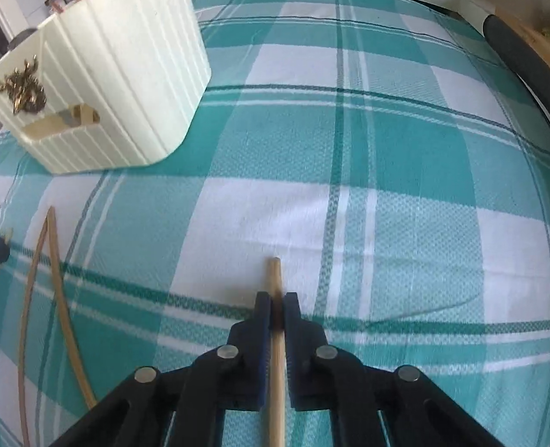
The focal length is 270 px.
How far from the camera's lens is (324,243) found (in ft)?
0.453

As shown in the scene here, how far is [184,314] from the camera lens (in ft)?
0.418

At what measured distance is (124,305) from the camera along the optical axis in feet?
0.430

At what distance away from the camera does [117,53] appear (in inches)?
3.81

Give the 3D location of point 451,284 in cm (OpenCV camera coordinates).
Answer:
(9.7, 3.3, 12.1)

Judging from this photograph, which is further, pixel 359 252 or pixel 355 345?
pixel 359 252

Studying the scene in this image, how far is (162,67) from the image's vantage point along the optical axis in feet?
0.437

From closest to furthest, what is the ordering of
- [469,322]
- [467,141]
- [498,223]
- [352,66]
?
[469,322], [498,223], [467,141], [352,66]

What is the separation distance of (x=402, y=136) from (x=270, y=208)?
4.28 inches

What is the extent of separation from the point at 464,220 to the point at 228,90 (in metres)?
0.203

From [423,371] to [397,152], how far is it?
135mm

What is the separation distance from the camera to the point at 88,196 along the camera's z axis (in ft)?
0.553

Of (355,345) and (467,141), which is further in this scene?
(467,141)

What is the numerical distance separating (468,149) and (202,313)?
214 millimetres

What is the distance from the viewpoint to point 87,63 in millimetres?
89

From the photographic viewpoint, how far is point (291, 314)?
103 millimetres

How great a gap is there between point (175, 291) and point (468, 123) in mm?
253

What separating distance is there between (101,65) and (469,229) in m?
0.226

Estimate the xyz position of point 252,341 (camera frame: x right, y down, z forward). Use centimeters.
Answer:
(-0.8, 4.1, 8.6)

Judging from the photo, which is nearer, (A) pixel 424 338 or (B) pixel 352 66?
(A) pixel 424 338

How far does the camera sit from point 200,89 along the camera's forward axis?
0.629 ft

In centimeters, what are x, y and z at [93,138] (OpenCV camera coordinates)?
(-12.2, -5.8, 14.2)

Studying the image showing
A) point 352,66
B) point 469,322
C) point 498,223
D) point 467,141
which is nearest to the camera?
point 469,322
